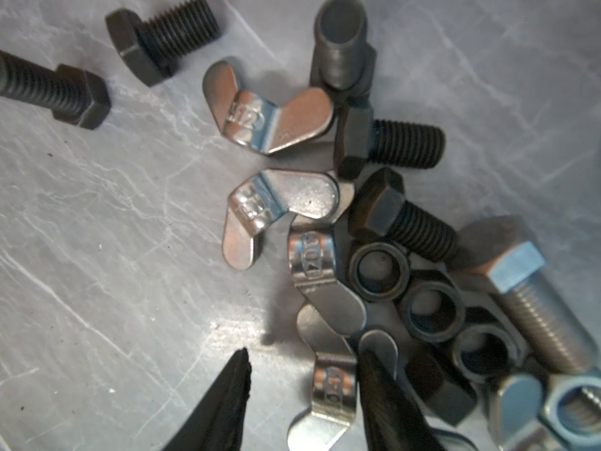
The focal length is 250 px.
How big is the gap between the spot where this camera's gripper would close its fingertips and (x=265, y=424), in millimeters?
47

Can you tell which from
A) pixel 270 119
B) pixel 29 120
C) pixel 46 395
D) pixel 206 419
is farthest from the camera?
pixel 46 395

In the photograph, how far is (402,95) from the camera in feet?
0.294

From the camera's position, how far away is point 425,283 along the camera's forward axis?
3.34 inches

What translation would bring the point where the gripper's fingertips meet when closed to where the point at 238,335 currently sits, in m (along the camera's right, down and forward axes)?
(-0.028, -0.002, 0.019)

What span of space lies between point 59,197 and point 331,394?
0.149 m

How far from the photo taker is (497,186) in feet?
0.289

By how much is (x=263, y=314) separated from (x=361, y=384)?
46mm

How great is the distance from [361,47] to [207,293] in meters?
0.105

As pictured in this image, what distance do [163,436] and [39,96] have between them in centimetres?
15.0

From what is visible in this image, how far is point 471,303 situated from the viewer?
94 mm

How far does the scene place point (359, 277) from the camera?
3.58 inches

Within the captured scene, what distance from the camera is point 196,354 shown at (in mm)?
120

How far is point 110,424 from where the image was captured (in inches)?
5.33

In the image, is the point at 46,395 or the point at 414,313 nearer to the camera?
the point at 414,313

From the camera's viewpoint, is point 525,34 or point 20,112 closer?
point 525,34

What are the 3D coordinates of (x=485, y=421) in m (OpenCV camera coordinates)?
(0.072, 0.071, 0.099)

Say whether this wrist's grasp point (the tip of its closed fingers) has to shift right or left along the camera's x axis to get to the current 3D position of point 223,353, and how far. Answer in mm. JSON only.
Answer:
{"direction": "left", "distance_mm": 35}

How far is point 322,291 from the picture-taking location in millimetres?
91

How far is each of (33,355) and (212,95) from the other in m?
0.162

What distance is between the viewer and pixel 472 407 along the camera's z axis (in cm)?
8.0

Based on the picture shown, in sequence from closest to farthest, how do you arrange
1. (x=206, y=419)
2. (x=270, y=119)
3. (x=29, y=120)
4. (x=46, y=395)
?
1. (x=206, y=419)
2. (x=270, y=119)
3. (x=29, y=120)
4. (x=46, y=395)

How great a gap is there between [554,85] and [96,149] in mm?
180

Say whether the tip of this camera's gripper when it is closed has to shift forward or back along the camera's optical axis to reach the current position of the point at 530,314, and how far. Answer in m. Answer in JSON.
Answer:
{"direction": "back", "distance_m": 0.019}

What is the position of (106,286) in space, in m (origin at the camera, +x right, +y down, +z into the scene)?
(-0.094, 0.027, 0.124)

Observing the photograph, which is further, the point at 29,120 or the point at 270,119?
the point at 29,120

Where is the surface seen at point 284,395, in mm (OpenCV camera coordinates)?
(-7, 71, 115)
